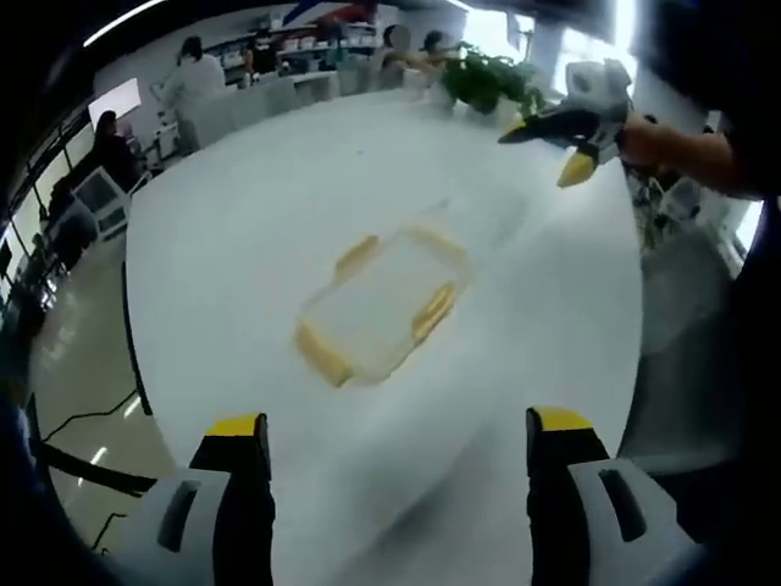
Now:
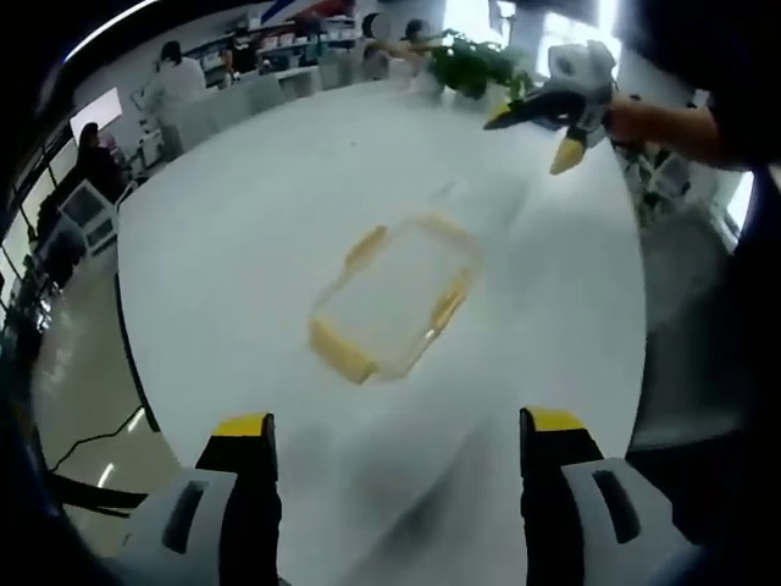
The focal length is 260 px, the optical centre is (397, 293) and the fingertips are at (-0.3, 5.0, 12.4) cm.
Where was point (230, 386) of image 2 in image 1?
[221, 382]
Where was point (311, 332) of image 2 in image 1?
[298, 335]
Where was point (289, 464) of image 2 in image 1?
[281, 462]
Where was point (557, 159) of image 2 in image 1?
[564, 173]
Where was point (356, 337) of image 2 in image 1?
[339, 341]
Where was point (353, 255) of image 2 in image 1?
[344, 262]
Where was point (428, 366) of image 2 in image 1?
[408, 374]
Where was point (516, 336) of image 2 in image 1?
[500, 350]
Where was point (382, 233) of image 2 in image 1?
[374, 242]
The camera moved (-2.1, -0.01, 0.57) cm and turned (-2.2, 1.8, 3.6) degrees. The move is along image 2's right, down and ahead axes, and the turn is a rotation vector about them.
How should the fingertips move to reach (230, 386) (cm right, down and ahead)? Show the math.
Same point in image 1: (221, 382)
Lens distortion: too large to triangulate
Depth ≈ 19.0 cm
Right of the camera ≈ -15.4 cm
Down from the camera ≈ 8.5 cm
From the fingertips = (right, down, depth) - fingertips = (-15.4, 8.5, 19.0) - (-0.3, 5.0, 12.4) = (-15.1, 3.5, 6.6) cm
If I closed now, would that point be between the fingertips? no
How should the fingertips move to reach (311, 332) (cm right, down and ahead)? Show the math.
Same point in image 1: (298, 335)
Lens distortion: too large to triangulate
Depth ≈ 22.2 cm
Right of the camera ≈ -7.7 cm
Down from the camera ≈ 3.5 cm
From the fingertips = (right, down, depth) - fingertips = (-7.7, 3.5, 22.2) - (-0.3, 5.0, 12.4) = (-7.4, -1.5, 9.8) cm
If I closed now, would that point be between the fingertips? no
